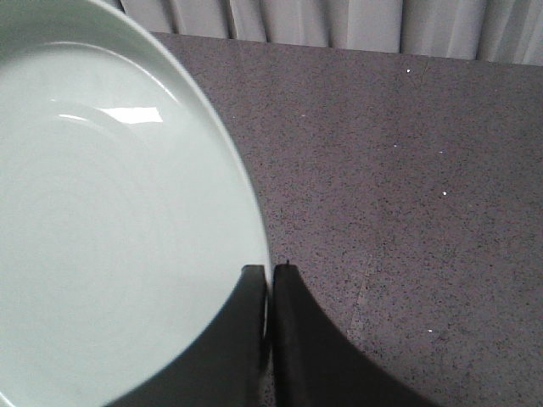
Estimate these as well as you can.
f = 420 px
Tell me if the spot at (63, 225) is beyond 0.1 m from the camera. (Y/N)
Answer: Y.
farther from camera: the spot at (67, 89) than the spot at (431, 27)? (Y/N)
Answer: N.
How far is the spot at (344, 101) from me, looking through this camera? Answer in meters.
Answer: Approximately 0.655 m.
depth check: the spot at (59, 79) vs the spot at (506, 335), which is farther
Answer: The spot at (506, 335).
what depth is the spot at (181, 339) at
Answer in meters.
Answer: Approximately 0.153 m.
